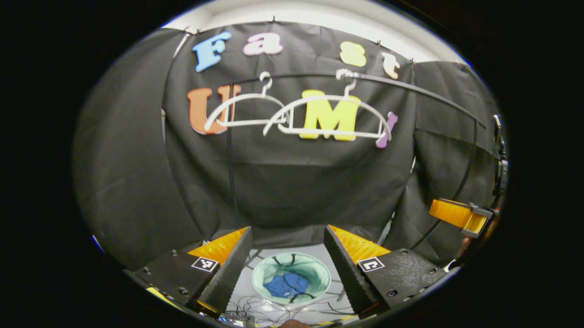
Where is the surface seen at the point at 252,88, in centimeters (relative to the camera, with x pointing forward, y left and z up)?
(59.0, 18.7, 43.0)

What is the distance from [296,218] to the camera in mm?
969

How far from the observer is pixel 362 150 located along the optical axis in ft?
2.45

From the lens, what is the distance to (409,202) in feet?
2.62

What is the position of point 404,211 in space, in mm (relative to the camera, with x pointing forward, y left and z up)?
(823, -868, -387)

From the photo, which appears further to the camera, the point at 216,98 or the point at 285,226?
the point at 285,226

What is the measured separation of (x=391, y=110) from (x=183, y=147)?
120.1 cm

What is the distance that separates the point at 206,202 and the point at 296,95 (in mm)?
931

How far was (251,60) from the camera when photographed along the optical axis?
0.52 meters

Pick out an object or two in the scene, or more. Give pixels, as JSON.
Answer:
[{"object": "dark rail", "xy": [428, 93]}]

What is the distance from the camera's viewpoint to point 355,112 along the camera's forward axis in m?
0.66

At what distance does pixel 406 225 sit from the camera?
0.82 metres

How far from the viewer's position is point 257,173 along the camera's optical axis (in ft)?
2.50

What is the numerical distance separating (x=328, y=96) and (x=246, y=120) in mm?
421

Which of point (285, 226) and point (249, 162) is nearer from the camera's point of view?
point (249, 162)

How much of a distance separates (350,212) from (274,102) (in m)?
0.95

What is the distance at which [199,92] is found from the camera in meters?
0.53
